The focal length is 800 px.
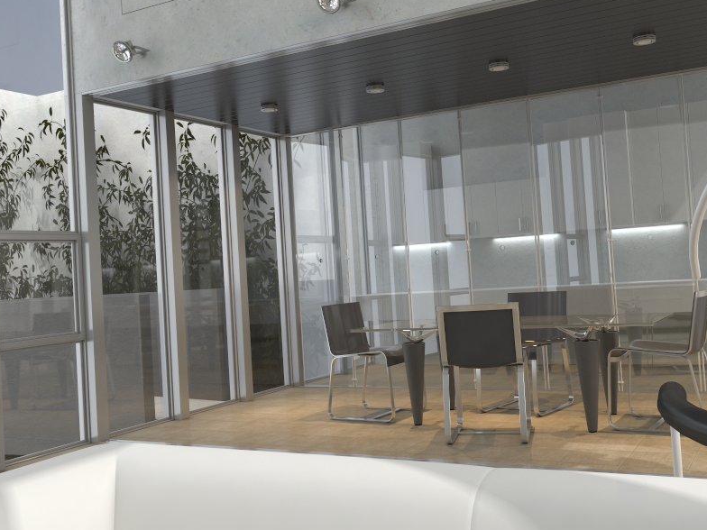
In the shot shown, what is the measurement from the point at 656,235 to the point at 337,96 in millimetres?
2974

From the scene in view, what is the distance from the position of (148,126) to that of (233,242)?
4.68 feet

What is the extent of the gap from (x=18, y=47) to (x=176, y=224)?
1.93 meters

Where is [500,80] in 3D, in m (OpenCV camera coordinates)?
(1.23, -1.53, 6.56)

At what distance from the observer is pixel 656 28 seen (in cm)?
527

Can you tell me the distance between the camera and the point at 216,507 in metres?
2.04

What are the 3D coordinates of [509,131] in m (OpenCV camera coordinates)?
(1.45, -1.25, 7.38)

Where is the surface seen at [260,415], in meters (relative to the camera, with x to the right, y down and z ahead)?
(-0.80, 1.29, 6.94)

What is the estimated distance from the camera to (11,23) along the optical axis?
5847 mm

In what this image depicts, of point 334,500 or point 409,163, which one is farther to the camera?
point 409,163

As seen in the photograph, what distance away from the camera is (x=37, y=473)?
2.14 m

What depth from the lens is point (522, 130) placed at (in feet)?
24.0

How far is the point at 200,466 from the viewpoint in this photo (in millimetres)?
2149

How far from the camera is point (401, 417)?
6.41 m

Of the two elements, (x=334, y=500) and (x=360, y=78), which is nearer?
(x=334, y=500)

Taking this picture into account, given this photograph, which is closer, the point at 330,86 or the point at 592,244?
the point at 330,86

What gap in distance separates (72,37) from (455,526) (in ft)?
18.5

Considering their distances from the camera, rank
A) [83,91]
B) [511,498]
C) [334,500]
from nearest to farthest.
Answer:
1. [511,498]
2. [334,500]
3. [83,91]

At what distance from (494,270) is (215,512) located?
225 inches

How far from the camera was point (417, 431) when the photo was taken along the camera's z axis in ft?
19.2

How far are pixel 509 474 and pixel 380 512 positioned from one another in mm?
305

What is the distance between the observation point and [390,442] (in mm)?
5538

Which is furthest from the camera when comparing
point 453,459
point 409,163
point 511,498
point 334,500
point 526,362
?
point 409,163
